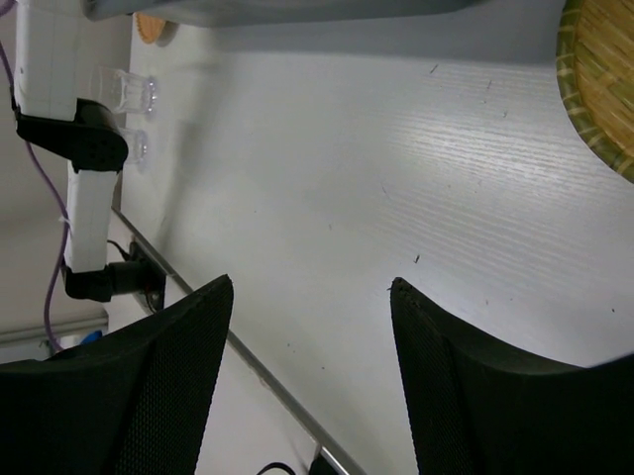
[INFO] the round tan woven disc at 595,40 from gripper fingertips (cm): 18.9
